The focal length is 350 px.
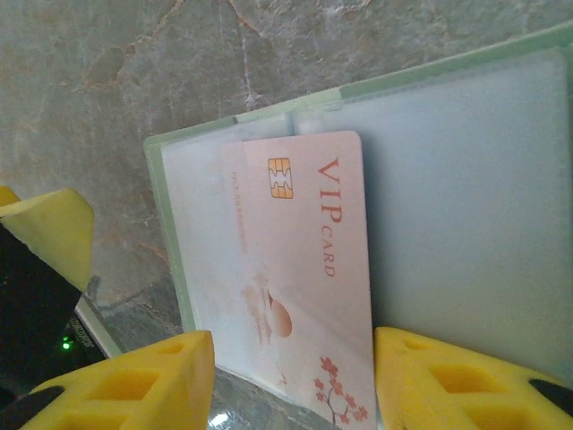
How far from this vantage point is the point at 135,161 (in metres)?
0.186

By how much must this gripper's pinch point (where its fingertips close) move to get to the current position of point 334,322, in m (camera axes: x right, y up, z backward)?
(0.012, 0.004, -0.005)

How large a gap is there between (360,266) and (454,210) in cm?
2.6

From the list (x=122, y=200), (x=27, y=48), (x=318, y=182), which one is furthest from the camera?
(x=27, y=48)

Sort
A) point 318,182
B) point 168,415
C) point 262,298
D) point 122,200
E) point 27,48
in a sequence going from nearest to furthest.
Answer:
point 168,415, point 318,182, point 262,298, point 122,200, point 27,48

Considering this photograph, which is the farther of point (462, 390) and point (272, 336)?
point (272, 336)

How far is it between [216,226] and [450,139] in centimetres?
9.1

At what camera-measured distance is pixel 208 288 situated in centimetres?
15.3

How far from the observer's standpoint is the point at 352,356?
96mm

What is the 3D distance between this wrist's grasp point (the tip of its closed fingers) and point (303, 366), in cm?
2.5

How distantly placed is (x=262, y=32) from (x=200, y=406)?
0.344 feet

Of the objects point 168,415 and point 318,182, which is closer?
point 168,415

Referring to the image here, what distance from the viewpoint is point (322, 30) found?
93mm

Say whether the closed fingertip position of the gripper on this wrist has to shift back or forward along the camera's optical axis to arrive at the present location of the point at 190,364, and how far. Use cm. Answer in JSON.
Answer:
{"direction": "back", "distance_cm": 1.9}

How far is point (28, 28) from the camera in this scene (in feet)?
0.871

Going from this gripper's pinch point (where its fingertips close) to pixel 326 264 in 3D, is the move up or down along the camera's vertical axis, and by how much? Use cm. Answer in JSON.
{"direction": "up", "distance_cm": 2.1}

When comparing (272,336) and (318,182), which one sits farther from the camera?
(272,336)

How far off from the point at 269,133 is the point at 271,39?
0.092ft

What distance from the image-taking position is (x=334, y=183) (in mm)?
87

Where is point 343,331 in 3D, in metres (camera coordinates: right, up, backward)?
(0.015, -0.033, -0.096)

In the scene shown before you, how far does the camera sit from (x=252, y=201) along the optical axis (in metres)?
0.114

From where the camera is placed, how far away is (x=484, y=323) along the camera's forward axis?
7.7 centimetres

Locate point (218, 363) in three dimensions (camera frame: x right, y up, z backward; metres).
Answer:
(-0.034, -0.072, -0.165)

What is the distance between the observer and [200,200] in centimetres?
14.2

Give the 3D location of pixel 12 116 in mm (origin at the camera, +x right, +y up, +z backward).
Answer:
(-294, 101, -366)

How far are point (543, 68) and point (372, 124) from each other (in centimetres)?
3.4

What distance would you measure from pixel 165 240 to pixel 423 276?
5.34 inches
